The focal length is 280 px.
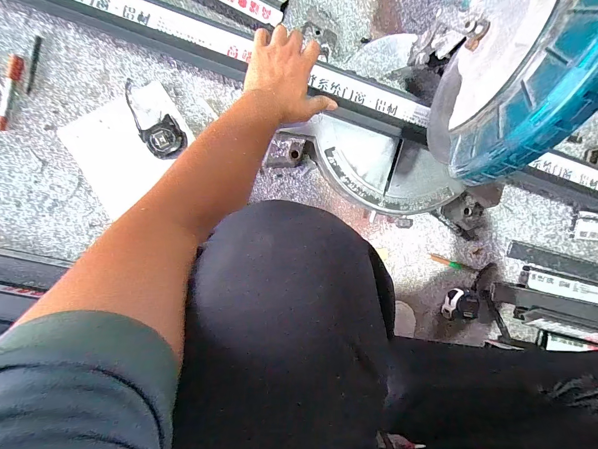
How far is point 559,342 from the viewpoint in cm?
65.7

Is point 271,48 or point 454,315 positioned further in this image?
point 454,315

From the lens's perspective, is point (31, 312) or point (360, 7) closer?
point (31, 312)

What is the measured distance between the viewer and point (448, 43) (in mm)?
435

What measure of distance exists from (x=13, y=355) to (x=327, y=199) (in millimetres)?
537

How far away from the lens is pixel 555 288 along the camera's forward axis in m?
0.645

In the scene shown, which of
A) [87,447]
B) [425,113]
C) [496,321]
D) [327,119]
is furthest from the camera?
[496,321]

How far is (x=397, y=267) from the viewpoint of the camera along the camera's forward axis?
637 millimetres

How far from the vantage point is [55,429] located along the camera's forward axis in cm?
10.5

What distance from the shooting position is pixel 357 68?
0.512 metres

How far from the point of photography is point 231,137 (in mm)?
296

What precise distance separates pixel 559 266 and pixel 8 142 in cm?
119.9

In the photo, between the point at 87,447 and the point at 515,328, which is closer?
the point at 87,447

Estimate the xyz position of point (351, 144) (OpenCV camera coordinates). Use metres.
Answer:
(0.098, -0.150, 0.532)

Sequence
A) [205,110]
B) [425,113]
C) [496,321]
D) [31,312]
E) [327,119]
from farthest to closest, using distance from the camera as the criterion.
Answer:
1. [496,321]
2. [205,110]
3. [327,119]
4. [425,113]
5. [31,312]

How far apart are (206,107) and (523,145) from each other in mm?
525

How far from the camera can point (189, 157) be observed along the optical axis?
0.253 m

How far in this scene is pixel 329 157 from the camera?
0.524 metres

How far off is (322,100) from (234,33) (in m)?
0.160

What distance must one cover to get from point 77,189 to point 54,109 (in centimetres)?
15.4

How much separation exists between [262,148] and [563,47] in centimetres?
27.9

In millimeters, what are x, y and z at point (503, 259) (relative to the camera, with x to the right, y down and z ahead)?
(476, 82, 660)

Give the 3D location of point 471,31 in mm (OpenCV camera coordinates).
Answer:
(198, -221, 324)
